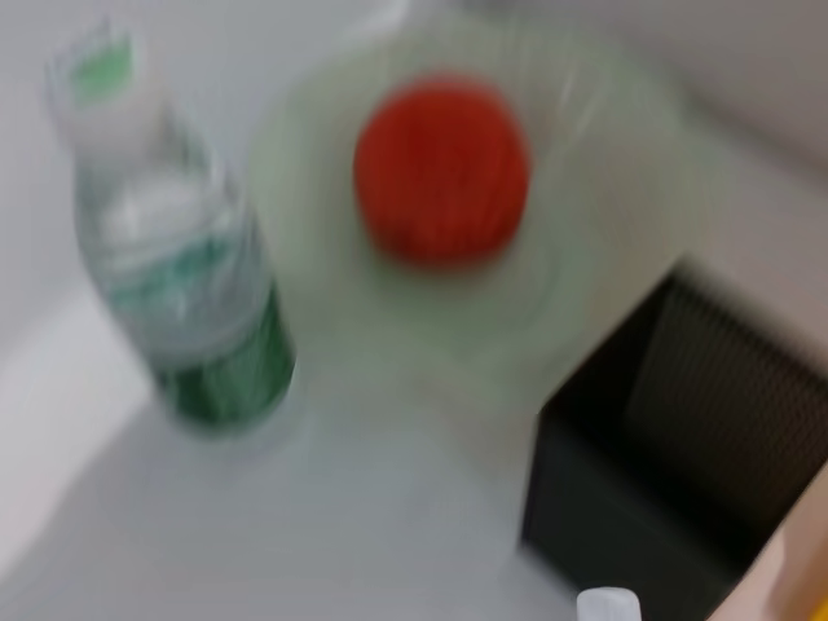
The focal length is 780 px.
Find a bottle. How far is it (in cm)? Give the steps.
Position in the image: (164, 225)
Opposite edges: (92, 277), (237, 186)
Span in the image = sqrt((237 - 92)^2 + (277 - 186)^2) = 171 px
True span: about 5.5 cm
Depth = focal length * true span / span in the image = 780 * 5.5 / 171 = 25.1 cm
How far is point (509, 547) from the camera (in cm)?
32.1
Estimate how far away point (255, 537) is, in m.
0.328
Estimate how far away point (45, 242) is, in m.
0.420
